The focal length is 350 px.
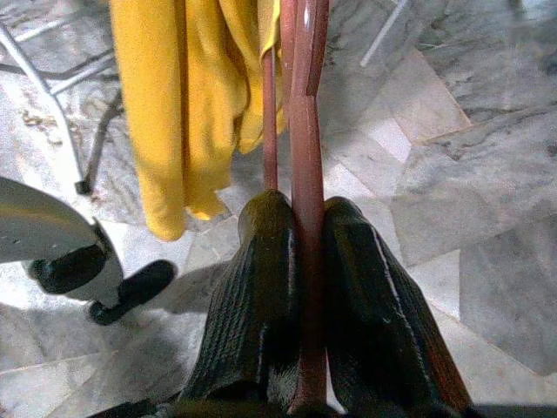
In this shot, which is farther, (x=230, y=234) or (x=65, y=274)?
(x=230, y=234)

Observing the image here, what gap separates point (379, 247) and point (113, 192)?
87.5 centimetres

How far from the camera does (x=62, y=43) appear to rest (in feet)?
3.423

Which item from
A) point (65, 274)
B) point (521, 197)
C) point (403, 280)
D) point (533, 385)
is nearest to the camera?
point (403, 280)

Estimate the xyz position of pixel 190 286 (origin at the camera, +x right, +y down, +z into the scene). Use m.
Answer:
(-0.188, 0.175, 0.752)

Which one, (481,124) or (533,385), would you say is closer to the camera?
(533,385)

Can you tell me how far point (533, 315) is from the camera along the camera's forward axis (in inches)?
29.10

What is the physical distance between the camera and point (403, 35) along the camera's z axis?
1.065 metres

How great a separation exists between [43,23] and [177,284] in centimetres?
95.4

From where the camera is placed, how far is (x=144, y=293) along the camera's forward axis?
0.728 m

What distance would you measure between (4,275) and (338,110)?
0.877 meters

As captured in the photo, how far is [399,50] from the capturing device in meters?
1.036

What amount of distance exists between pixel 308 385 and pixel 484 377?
2.612ft

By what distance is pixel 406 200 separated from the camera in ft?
2.748

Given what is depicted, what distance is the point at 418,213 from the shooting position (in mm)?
825

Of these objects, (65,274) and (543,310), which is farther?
(543,310)

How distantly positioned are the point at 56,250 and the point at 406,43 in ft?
3.499

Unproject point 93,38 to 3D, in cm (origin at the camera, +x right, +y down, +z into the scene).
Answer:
(-55.5, -50.2, 105.1)

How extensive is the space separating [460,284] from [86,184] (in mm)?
893

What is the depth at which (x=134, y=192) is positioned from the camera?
83.9 centimetres

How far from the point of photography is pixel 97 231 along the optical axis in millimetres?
439

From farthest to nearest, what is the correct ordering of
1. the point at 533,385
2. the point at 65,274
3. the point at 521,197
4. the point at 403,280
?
the point at 521,197, the point at 533,385, the point at 65,274, the point at 403,280

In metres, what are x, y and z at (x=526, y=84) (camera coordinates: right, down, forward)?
(0.715, -0.347, 0.998)
